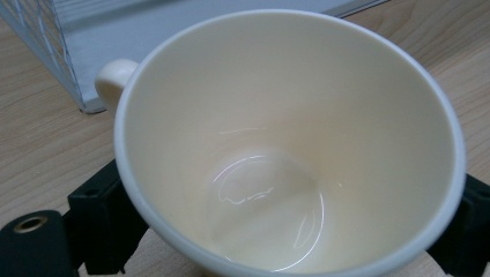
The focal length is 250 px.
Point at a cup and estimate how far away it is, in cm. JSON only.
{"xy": [289, 143], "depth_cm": 12.5}
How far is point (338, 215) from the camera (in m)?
0.104
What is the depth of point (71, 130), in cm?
16.8
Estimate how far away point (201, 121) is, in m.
0.100
